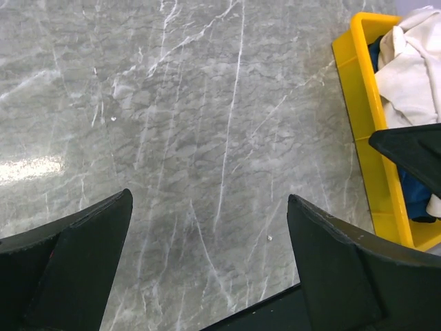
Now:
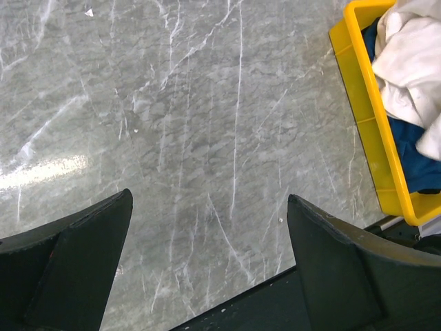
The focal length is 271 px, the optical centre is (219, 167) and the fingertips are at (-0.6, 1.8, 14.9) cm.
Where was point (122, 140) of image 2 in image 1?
[96, 128]
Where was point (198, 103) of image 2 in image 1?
[189, 98]
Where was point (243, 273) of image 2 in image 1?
[223, 297]
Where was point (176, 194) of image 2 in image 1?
[153, 198]
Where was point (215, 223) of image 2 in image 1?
[195, 236]
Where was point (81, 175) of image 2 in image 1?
[39, 163]
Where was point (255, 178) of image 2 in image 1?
[245, 188]
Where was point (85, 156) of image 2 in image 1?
[46, 140]
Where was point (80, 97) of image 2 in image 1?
[50, 72]
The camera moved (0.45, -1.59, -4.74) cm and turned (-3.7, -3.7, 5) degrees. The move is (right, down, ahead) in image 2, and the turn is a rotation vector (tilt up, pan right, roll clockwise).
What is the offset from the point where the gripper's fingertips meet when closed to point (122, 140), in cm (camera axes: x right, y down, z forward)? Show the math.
Same point in image 1: (96, 128)
Lens distortion: small
With the camera's turn undone = (96, 128) rotated by (3.7, 3.7, -5) degrees = (112, 121)
Disparity in y = 121 - 140 = -19 px
Pixels from centre = 121 - 167 = -46 px
Depth = (focal length * move down - pixels from centre * move ahead) / disparity = (271 * (-1.59) - (-46) * (-4.74)) / (-19) = (-430.89 - 218.04) / (-19) = -648.93 / (-19) = 34.2 cm
Right of the camera = (x - centre x) * depth / focal length = (122 - 219) * 34.2 / 271 = -12.2 cm
Down from the camera = (y - centre y) * depth / focal length = (140 - 167) * 34.2 / 271 = -3.4 cm
Offset = (right, down, depth) - fingertips = (-12.2, -3.4, 34.2) - (-0.6, 1.8, 14.9) = (-11.6, -5.2, 19.3) cm
Is that point where the fingertips would close? no
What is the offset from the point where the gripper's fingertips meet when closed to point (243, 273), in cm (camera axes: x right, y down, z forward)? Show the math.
Same point in image 1: (223, 297)
Lens distortion: small
With the camera's turn undone = (223, 297) rotated by (3.7, 3.7, -5) degrees = (250, 275)
Disparity in x = 250 - 243 = 7 px, too small to triangulate
Depth by eye ≈ 37.9 cm
Right of the camera = (x - centre x) * depth / focal length = (243 - 219) * 37.9 / 271 = 3.4 cm
Down from the camera = (y - centre y) * depth / focal length = (273 - 167) * 37.9 / 271 = 14.8 cm
Offset = (right, down, depth) - fingertips = (3.4, 14.8, 37.9) - (-0.6, 1.8, 14.9) = (4.0, 13.0, 23.0) cm
Is that point where the fingertips would close? no
